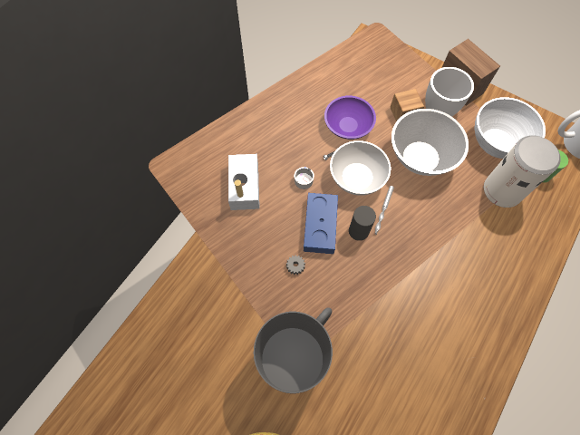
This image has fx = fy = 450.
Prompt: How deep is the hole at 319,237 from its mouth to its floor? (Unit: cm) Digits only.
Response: 0.4

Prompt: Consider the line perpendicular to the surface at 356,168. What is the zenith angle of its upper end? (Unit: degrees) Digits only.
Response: 1

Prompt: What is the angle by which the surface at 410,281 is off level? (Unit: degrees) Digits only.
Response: 0

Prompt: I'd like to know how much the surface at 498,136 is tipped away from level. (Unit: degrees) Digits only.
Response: 0

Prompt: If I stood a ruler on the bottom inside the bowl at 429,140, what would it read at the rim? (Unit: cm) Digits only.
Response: 5.3

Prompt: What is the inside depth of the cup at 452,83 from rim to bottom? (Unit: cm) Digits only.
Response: 6.4

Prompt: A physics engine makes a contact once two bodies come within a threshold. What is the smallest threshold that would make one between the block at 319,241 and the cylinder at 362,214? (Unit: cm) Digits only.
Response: 2.2

